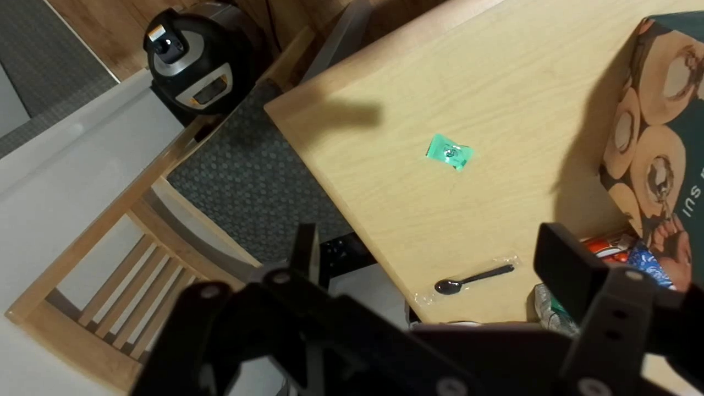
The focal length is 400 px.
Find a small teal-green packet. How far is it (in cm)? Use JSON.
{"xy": [450, 152], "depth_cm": 55.3}
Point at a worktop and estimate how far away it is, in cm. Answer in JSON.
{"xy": [511, 192], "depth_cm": 58.4}
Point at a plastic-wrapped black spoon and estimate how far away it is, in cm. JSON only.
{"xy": [478, 278], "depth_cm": 68.5}
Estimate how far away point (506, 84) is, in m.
0.493
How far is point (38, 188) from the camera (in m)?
0.919
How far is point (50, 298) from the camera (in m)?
0.830
